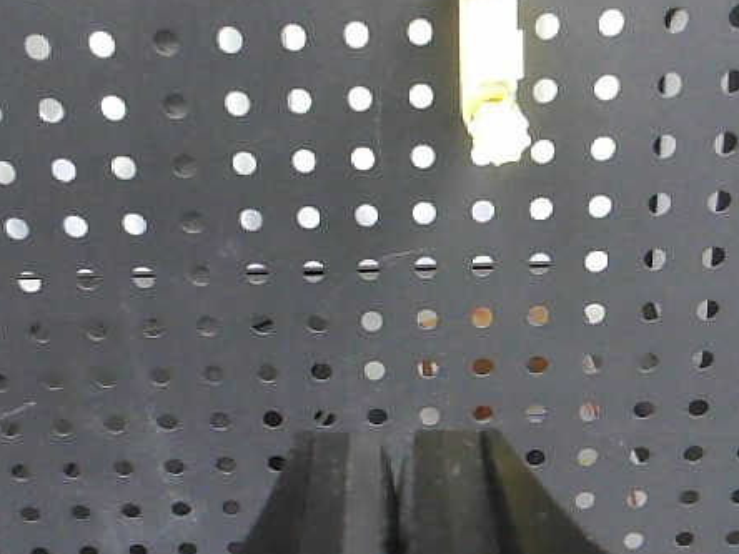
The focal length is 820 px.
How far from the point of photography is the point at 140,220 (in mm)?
229

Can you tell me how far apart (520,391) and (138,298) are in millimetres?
114

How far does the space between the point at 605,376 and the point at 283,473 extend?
0.161 metres

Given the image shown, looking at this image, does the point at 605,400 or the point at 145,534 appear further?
the point at 145,534

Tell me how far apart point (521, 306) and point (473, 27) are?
3.19 inches

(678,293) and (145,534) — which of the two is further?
(145,534)

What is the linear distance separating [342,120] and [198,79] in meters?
0.038

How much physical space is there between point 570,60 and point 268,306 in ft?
0.349

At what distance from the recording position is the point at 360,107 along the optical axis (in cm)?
21.6

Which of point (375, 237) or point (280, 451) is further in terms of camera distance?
point (280, 451)

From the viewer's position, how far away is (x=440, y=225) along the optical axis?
0.227 meters

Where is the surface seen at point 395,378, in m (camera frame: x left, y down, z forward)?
(-0.008, 0.030, 0.244)

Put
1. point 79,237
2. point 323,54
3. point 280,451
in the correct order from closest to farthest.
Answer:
point 323,54 → point 79,237 → point 280,451

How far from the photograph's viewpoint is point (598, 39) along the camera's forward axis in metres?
0.207

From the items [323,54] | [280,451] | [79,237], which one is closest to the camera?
[323,54]

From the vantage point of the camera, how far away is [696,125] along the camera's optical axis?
215mm

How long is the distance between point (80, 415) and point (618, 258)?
16.5 centimetres

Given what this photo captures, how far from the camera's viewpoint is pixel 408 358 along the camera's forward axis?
242 mm

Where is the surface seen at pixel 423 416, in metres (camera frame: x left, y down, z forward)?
(-0.016, 0.042, 0.249)

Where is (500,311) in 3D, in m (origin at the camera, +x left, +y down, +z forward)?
(-0.038, 0.010, 0.235)

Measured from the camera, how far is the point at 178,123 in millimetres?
219

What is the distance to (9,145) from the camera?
223 millimetres

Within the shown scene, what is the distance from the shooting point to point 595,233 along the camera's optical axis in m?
0.226
